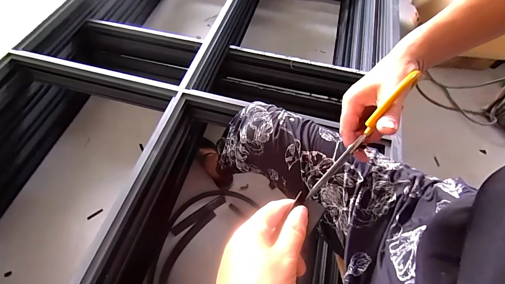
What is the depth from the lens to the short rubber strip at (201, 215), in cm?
90.9
